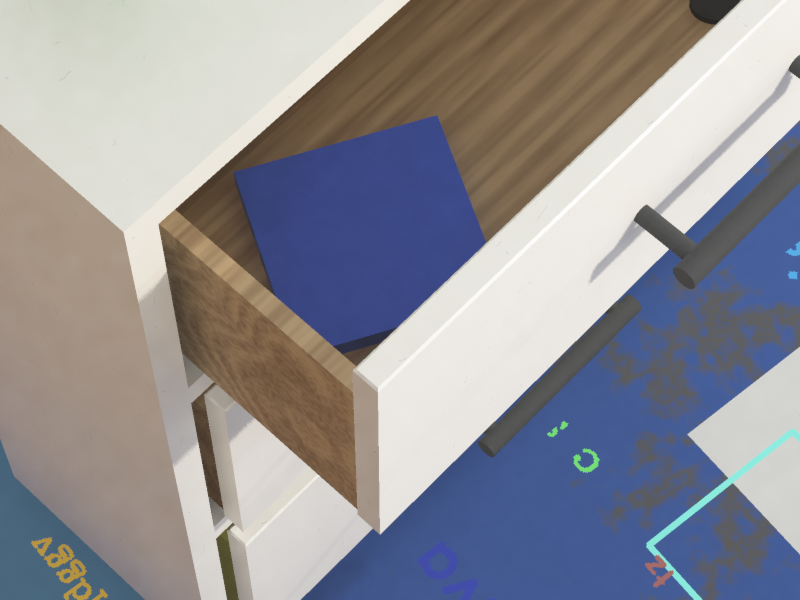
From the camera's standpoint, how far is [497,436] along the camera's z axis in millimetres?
1213

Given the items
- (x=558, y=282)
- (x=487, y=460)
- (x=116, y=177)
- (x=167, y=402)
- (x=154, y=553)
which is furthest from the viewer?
(x=487, y=460)

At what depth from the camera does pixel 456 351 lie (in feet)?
2.82

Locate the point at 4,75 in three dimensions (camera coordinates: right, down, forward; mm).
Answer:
(-139, -79, 855)

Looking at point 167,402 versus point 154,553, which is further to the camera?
point 154,553

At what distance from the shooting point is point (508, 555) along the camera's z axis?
1280 mm

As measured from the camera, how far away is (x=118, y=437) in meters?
1.05

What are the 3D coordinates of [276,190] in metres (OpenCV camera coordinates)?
(-0.050, -0.045, 0.996)

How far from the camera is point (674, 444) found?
51.51 inches

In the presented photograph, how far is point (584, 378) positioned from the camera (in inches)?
52.18

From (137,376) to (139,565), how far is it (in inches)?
11.19

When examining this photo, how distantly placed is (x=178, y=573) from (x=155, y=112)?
0.37m

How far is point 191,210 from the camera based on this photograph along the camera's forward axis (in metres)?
1.00

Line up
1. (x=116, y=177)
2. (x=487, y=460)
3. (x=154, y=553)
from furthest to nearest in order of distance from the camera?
(x=487, y=460), (x=154, y=553), (x=116, y=177)

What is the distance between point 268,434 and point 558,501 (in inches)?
11.46

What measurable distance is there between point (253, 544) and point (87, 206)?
327 mm

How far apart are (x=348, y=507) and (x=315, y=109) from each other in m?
0.26

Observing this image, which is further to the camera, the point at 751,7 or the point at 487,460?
the point at 487,460

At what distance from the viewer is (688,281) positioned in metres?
0.91

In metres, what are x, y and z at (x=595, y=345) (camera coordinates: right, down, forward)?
(0.099, 0.023, 1.236)

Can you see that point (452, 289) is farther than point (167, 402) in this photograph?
No

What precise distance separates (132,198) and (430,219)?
188mm

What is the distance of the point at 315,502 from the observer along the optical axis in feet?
3.81
